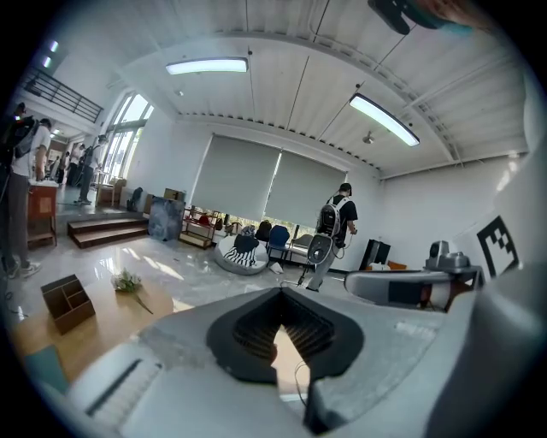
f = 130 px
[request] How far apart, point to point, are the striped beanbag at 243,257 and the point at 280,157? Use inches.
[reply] My estimate is 89.1 inches.
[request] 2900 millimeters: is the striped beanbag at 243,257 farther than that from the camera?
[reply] No.
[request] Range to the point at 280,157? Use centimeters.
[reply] Maybe 276.0 centimeters.
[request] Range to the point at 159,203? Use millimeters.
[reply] Depth: 1874 millimeters.
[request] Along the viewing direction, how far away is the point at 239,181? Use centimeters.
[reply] Around 271.9 centimeters.
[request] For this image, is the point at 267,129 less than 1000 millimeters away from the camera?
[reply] No.
